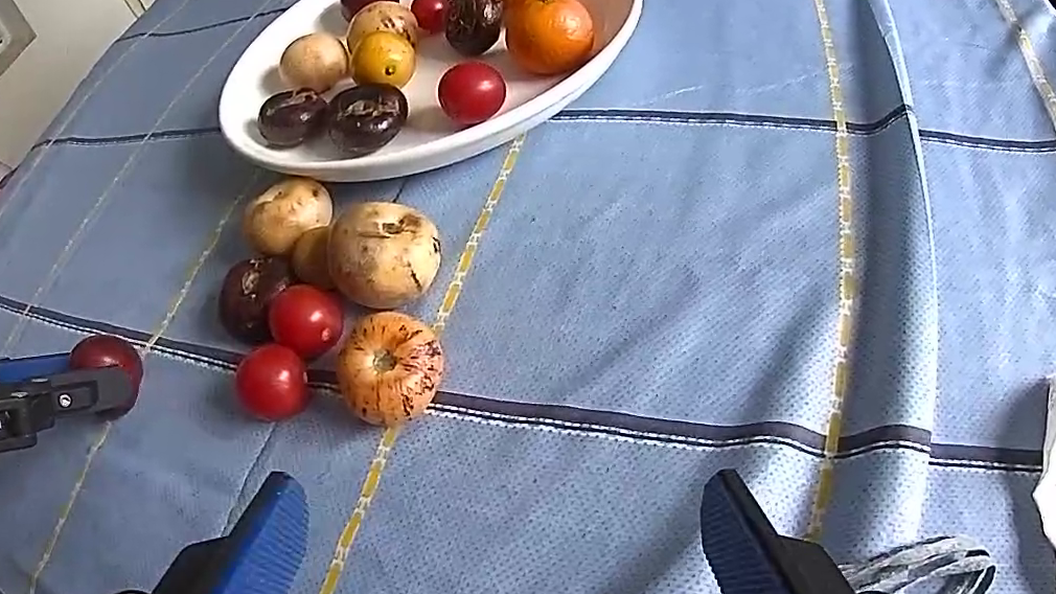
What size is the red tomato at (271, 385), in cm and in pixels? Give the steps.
Real span ~ 2.9 cm
Edge pixels: (263, 345), (278, 418)
Span in pixels = sqrt((278 - 263)**2 + (418 - 345)**2) = 75 px
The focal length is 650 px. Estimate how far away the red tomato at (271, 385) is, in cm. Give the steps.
Depth = focal length * real span / span in pixels = 650 * 2.9 / 75 = 25.1 cm
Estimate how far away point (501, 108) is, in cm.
30.6
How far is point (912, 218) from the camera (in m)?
0.22
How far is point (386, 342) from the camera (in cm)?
22.6
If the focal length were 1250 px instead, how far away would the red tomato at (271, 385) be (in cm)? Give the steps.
Depth = focal length * real span / span in pixels = 1250 * 2.9 / 75 = 48.3 cm
